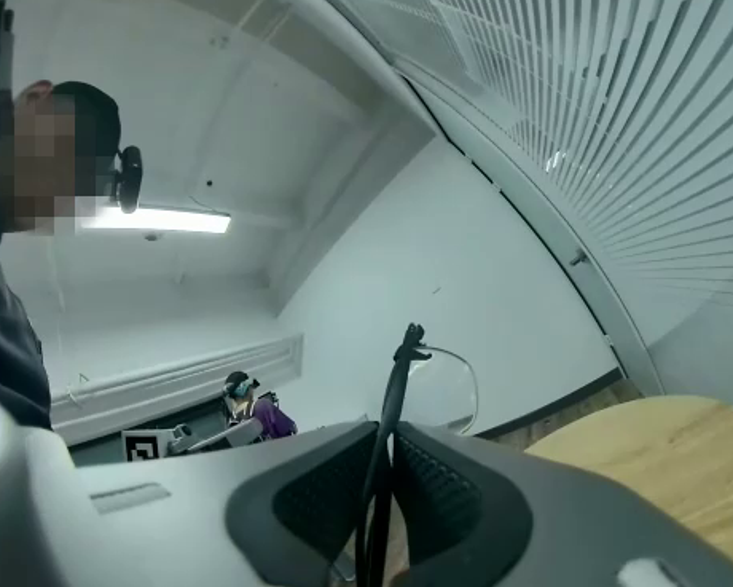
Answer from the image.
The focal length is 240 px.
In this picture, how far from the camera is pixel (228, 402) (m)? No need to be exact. 2.6 meters.
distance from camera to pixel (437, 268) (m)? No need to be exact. 2.0 meters.
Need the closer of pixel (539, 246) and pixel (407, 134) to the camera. Pixel (539, 246).
